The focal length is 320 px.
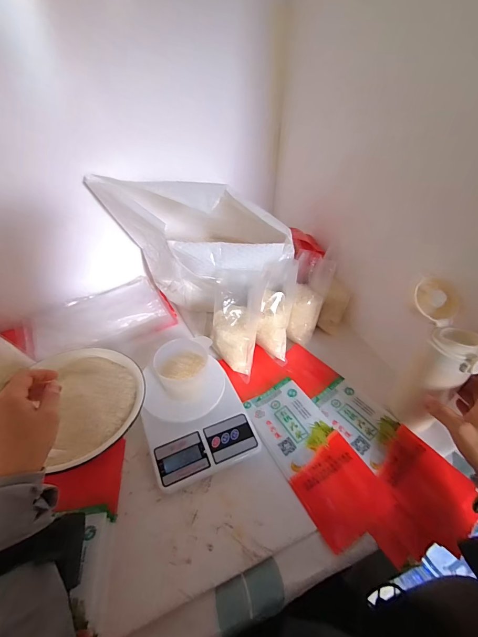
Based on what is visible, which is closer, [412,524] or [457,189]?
[412,524]

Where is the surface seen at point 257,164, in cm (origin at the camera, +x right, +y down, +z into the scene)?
(4.5, -37.5, 77.5)

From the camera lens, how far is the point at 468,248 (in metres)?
0.458

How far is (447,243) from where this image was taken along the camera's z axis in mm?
485

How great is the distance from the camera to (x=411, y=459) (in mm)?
457

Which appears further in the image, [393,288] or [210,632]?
[393,288]

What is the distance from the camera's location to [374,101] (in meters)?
0.576

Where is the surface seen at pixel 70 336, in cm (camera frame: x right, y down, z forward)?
(-33.2, 3.5, 62.9)

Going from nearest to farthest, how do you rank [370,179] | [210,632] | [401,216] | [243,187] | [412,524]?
[210,632] → [412,524] → [401,216] → [370,179] → [243,187]

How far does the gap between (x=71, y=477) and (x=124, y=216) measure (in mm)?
430

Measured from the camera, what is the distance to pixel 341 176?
25.55 inches

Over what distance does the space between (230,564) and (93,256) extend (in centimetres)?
78.4

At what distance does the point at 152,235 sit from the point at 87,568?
18.98 inches

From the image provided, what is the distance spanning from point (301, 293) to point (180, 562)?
1.465ft

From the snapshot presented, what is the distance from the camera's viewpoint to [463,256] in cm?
46.6

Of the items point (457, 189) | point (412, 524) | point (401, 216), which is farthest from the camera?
point (401, 216)

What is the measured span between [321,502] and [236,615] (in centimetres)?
15.8

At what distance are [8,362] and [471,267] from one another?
702 millimetres

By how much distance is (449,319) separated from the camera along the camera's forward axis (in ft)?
1.391

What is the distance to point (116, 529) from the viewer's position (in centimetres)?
39.8

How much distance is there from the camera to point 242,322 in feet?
1.799

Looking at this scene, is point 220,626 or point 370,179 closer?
point 220,626

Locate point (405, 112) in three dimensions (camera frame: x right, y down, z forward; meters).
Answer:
(0.278, -0.346, 0.533)
